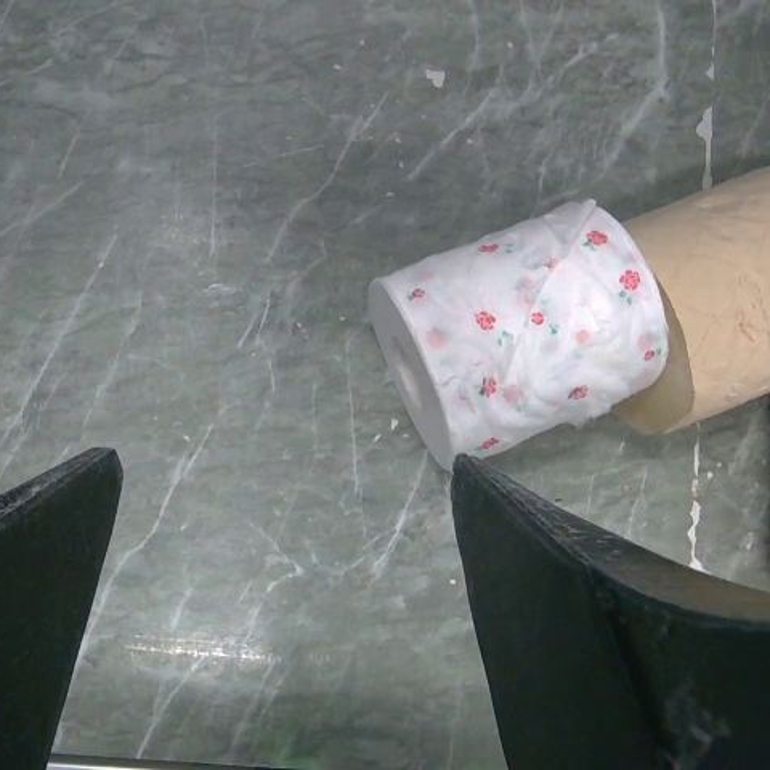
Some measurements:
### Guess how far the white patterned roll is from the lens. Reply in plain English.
From the lens, the white patterned roll is about 28.5 centimetres away.

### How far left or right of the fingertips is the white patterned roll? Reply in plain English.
The lateral offset of the white patterned roll from the gripper fingertips is 9.3 centimetres right.

